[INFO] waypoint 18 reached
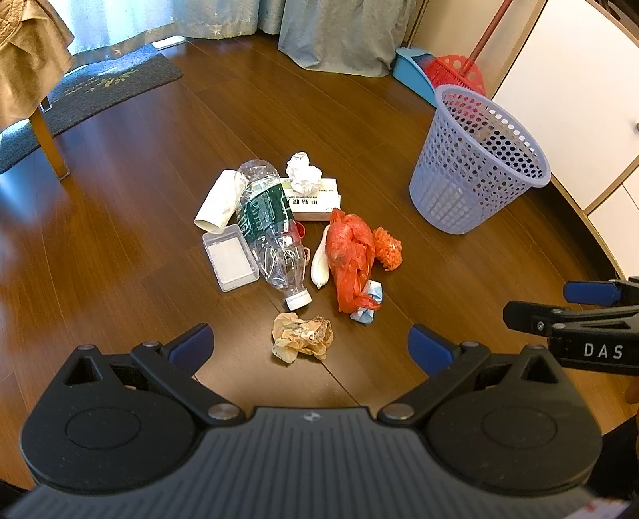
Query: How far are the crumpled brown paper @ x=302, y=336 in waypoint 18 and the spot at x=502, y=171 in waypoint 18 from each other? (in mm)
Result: 344
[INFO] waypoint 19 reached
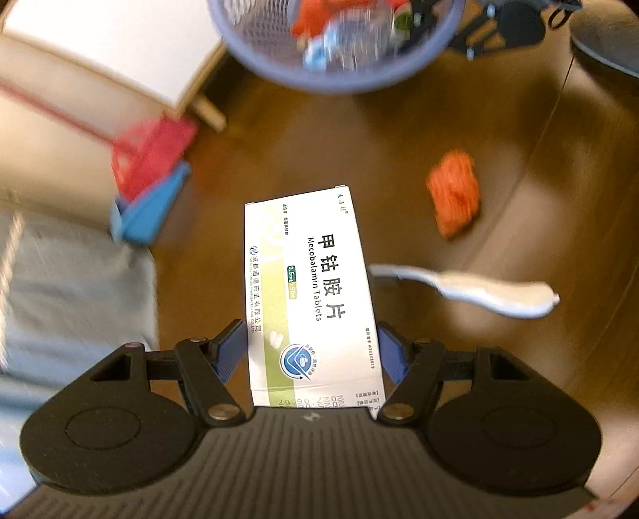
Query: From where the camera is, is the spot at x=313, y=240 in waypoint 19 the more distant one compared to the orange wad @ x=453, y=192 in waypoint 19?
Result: no
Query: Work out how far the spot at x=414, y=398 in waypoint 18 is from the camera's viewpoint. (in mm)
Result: 68
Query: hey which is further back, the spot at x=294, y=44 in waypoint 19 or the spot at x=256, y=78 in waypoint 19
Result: spot at x=256, y=78 in waypoint 19
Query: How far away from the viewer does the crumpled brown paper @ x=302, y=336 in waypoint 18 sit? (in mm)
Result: 361
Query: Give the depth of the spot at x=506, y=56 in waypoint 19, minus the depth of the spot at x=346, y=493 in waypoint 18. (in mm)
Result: 210
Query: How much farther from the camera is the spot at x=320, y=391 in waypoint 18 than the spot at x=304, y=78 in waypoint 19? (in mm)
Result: 141
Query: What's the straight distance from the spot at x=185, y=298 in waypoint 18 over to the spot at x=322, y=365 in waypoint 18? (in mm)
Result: 210
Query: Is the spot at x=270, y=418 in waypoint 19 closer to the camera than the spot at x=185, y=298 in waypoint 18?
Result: yes
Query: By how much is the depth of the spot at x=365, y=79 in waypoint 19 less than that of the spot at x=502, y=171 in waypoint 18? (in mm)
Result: 113
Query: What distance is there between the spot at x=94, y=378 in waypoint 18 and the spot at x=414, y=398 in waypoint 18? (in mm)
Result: 99
